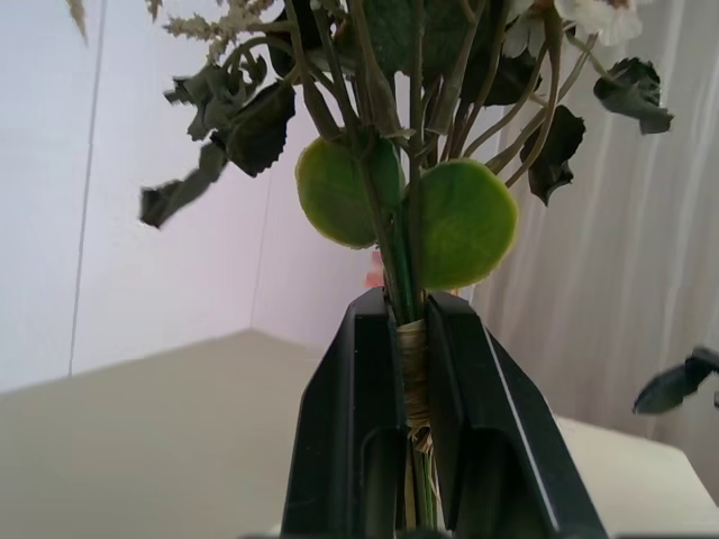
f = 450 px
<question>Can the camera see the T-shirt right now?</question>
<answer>no</answer>
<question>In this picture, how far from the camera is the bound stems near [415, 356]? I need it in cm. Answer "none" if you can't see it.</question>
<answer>about 8.7 cm</answer>
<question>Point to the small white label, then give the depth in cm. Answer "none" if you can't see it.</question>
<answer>none</answer>
